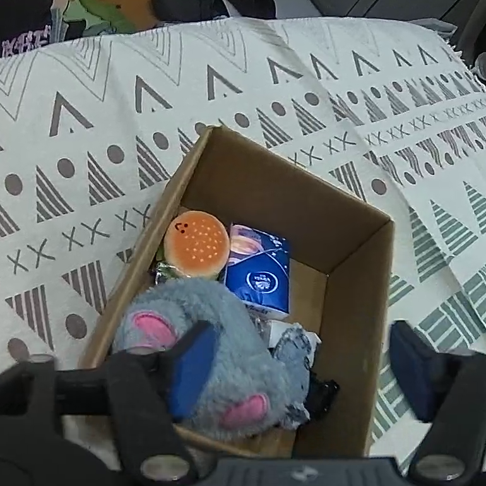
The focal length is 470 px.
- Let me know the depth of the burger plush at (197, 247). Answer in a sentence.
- That's 0.32 m.
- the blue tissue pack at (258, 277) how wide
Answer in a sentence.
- I'd say 0.05 m.
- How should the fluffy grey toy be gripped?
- Gently, around its soft body
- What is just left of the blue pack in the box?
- A toy burger bun with a face
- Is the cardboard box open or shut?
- The cardboard box is open at the top.
